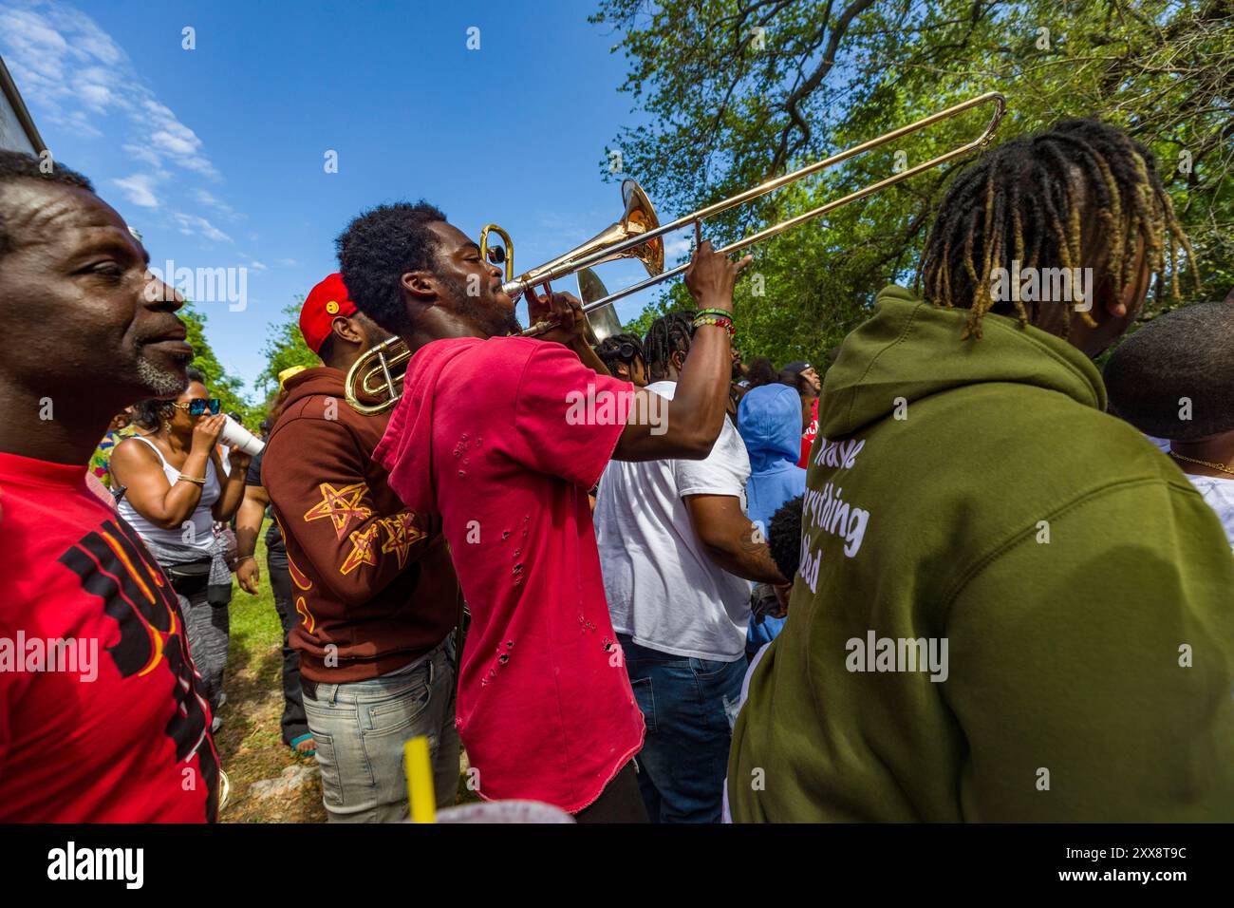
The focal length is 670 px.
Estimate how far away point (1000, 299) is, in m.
0.65
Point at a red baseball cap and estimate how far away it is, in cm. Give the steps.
Location: (324, 311)
Endpoints: (308, 349), (341, 274)
Span in the image = sqrt((341 - 308)^2 + (349 - 274)^2) = 82 px
Real span ≈ 15.0 cm
Depth = focal length * real span / span in the image = 670 * 15.0 / 82 = 122.6 cm
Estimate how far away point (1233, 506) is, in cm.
105.2
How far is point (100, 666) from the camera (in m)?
0.69
